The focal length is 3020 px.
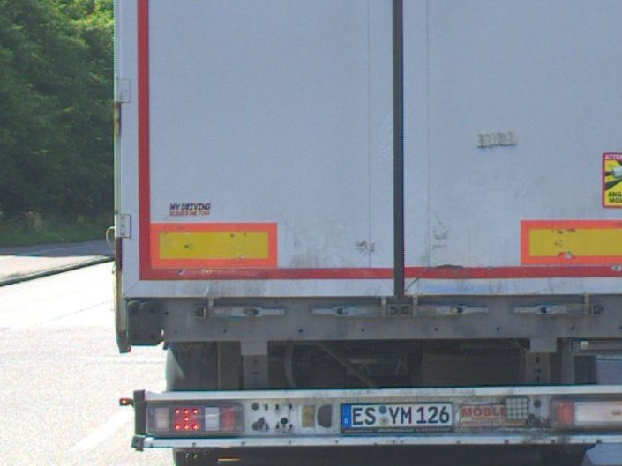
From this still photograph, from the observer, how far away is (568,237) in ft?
42.8

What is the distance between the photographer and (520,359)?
14.9 metres

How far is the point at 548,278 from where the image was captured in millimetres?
13059

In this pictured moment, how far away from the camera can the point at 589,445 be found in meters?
13.4

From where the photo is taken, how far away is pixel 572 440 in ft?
44.0

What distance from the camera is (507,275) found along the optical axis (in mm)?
13078

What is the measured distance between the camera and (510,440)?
1341 centimetres

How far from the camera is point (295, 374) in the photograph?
614 inches

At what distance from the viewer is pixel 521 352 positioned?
47.3ft
